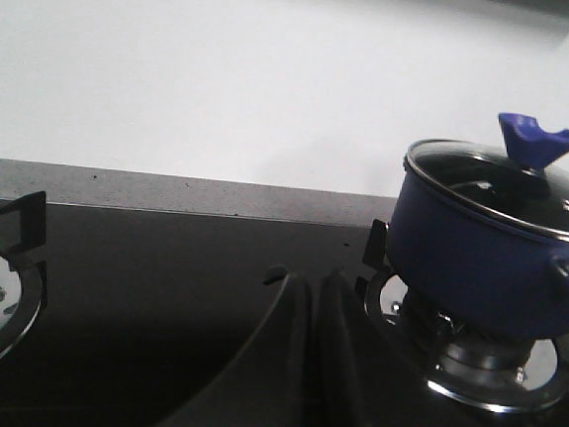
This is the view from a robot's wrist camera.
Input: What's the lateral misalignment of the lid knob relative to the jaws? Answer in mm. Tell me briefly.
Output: Just about 151 millimetres to the right.
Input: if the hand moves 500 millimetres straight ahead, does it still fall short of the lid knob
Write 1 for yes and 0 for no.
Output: 0
